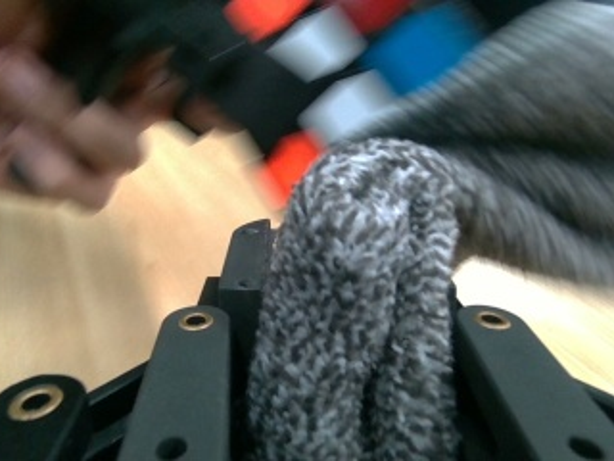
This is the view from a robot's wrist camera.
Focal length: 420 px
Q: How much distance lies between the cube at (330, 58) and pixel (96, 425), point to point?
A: Approximately 8.4cm
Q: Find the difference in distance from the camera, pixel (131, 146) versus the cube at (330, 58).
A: Approximately 7.2cm
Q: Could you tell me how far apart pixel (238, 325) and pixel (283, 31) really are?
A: Approximately 6.6cm
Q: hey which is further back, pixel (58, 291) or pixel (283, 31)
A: Pixel (58, 291)
